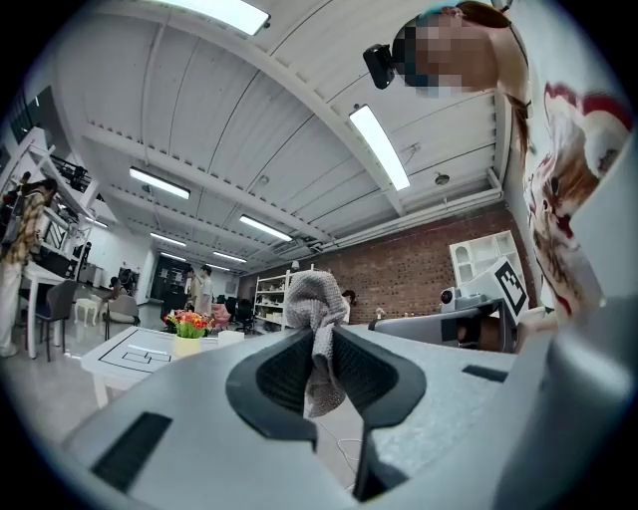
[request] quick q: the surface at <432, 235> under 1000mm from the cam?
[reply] No
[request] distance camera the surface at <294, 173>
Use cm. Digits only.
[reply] 218.8
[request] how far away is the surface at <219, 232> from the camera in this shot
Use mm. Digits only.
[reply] 3860
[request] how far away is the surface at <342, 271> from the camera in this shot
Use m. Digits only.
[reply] 3.705
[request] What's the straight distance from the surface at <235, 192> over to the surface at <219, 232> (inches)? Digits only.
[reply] 81.9
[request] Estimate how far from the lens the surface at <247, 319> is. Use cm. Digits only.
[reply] 477.9
